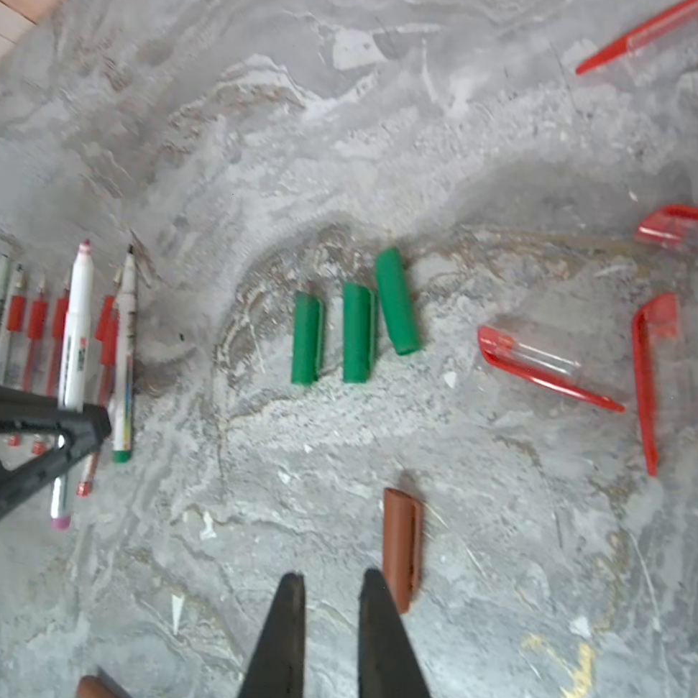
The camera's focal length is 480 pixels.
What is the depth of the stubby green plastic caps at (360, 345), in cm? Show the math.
True span: about 4.1 cm
Edge pixels: (360, 285), (360, 383)
Apparent span = 383 - 285 = 98 px
Depth = focal length * true span / apparent span = 480 * 4.1 / 98 = 20.1 cm
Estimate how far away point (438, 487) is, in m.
0.193
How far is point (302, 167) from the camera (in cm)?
26.2
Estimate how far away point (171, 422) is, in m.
0.299
